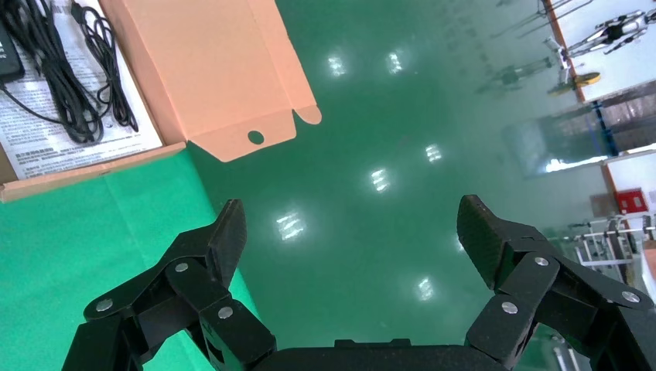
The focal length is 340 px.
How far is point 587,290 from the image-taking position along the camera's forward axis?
92 mm

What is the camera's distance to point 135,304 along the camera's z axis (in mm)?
88

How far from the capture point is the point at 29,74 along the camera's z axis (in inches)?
14.22

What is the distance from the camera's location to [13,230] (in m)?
0.326

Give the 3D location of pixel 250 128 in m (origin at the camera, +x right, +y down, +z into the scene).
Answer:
(-0.117, -0.088, 0.493)

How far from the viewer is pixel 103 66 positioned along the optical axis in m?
0.413

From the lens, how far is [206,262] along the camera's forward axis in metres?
0.105

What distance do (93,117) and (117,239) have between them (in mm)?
147

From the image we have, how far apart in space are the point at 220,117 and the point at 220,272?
38.9 cm

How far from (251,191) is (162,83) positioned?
0.194m

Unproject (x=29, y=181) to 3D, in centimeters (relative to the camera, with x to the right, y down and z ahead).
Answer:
(-27.9, -0.7, 31.0)

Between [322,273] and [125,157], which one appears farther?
[322,273]

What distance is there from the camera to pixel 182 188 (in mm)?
450

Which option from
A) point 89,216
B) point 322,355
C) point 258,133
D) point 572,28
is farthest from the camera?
point 572,28

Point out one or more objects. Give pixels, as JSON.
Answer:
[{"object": "cable", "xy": [59, 85]}]

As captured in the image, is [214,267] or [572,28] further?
[572,28]

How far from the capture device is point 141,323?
9.0cm

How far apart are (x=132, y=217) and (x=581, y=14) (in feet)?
15.309
